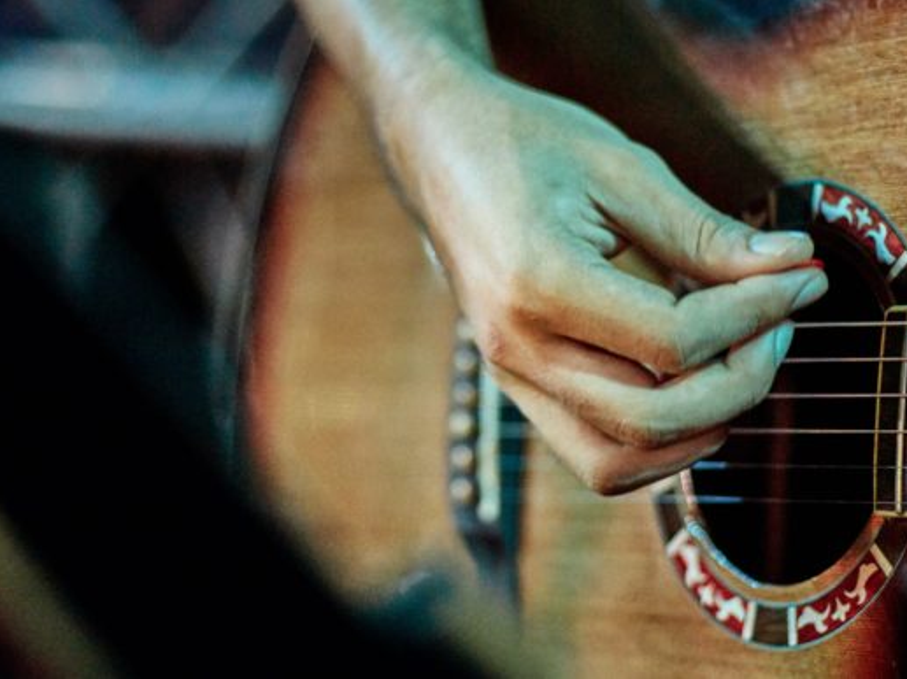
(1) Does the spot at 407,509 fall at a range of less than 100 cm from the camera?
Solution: Yes
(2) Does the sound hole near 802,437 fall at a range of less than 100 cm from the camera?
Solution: Yes
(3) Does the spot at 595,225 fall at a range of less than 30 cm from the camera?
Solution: No
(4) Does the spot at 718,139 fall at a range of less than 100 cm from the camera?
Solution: Yes
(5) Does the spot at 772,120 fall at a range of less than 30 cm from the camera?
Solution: No
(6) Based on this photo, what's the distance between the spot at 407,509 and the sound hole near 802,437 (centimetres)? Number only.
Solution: 19.0
